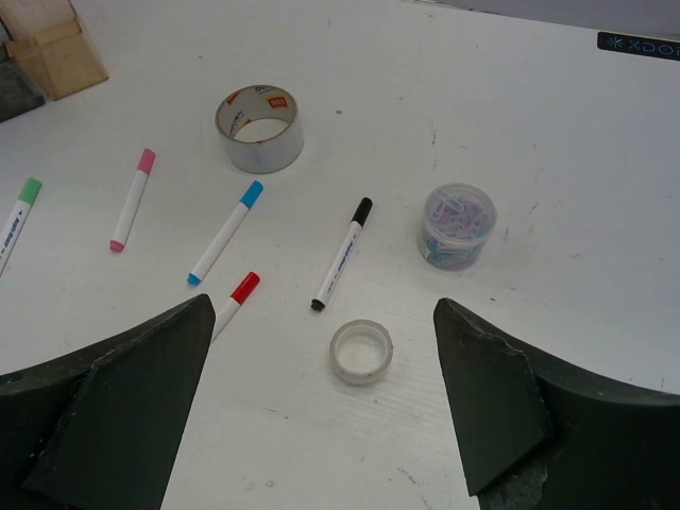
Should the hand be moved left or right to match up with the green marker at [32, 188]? Left, no doubt.
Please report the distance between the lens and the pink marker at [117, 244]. Around 40.3 cm.
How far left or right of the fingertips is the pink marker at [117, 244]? My estimate is 21.2 cm left.
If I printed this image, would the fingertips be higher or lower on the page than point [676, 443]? In the image, the fingertips appear higher than point [676, 443].
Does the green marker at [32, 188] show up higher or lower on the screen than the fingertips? The green marker at [32, 188] is higher in the picture.
